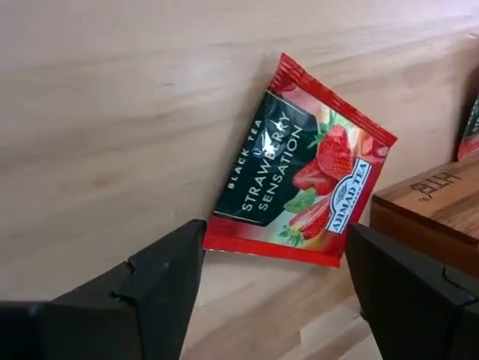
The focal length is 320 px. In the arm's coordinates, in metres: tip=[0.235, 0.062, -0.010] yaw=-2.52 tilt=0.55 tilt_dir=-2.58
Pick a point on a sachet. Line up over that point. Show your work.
Sachet: pixel (300, 164)
Where the gripper would land: (280, 239)
Offset right in the picture ≈ 0.002 m
Offset up in the picture ≈ 0.028 m
Picture right, in the arm's axes = (cos(yaw), sin(yaw)) = (cos(-2.52), sin(-2.52)) = (-0.813, -0.582)
Picture up, in the arm's axes = (-sin(yaw), cos(yaw)) = (0.582, -0.813)
Move = offset right × picture right + offset up × picture up = 0.002 × (-0.813, -0.582) + 0.028 × (0.582, -0.813) = (0.015, -0.024) m
Goal = tip + move = (0.235, 0.062) + (0.015, -0.024) = (0.250, 0.038) m
Distance to move = √(0.015² + (-0.024)²) = 0.028 m
Already lined up (within 0.02 m)? 0.028 ≥ 0.02, so no
